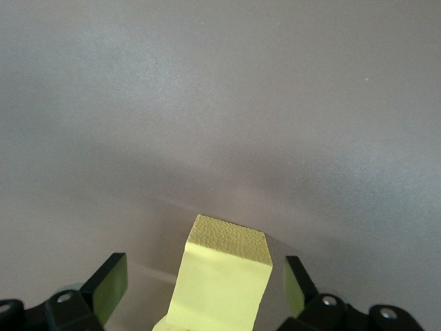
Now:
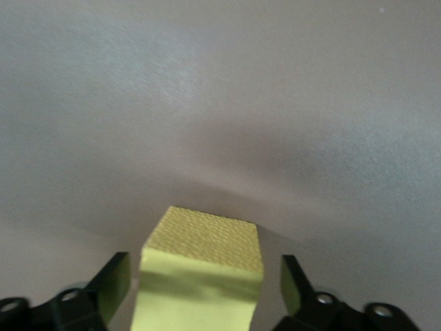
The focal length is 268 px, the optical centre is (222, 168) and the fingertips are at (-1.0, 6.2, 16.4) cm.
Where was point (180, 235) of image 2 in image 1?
[210, 235]
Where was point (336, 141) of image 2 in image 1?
[330, 172]
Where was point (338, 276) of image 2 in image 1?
[327, 280]
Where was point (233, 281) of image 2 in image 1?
[250, 271]
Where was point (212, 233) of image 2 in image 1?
[232, 236]
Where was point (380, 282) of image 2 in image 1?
[361, 286]
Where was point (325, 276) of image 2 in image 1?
[317, 279]
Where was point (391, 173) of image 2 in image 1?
[371, 199]
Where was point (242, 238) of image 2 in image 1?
[254, 241]
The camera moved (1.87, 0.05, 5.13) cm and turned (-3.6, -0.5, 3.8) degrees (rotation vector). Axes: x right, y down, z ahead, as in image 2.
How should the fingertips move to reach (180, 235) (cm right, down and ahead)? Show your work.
In image 1: (210, 235)
Lens distortion: small
With the camera's turn undone = (210, 235) rotated by (3.6, 0.5, -3.8) degrees = (216, 218)
Parallax in x = 216 - 180 = 36 px
Pixels from centre = 216 - 222 = -6 px
Depth = (focal length · move right - pixels from centre · move ahead) / parallax = (268 · 1.87 - (-6) · 5.13) / 36 = (501.16 - (-30.78)) / 36 = 531.94 / 36 = 14.8 cm
Right of the camera = (x - centre x) · depth / focal length = (180 - 222) · 14.8 / 268 = -2.3 cm
Down from the camera = (y - centre y) · depth / focal length = (235 - 168) · 14.8 / 268 = 3.7 cm
Offset = (right, down, depth) - fingertips = (-2.3, 3.7, 14.8) - (-1.0, 6.2, 16.4) = (-1.3, -2.5, -1.6) cm
Between the fingers? no
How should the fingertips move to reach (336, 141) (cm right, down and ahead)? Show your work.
In image 1: (330, 172)
Lens distortion: small
With the camera's turn undone = (330, 172) rotated by (3.6, 0.5, -3.8) degrees = (332, 148)
Parallax in y = 148 - 141 = 7 px, too small to triangulate
Depth ≈ 17.0 cm
Right of the camera = (x - centre x) · depth / focal length = (336 - 222) · 17.0 / 268 = 7.2 cm
Down from the camera = (y - centre y) · depth / focal length = (141 - 168) · 17.0 / 268 = -1.7 cm
Offset = (right, down, depth) - fingertips = (7.2, -1.7, 17.0) - (-1.0, 6.2, 16.4) = (8.2, -7.9, 0.6) cm
Between the fingers? no
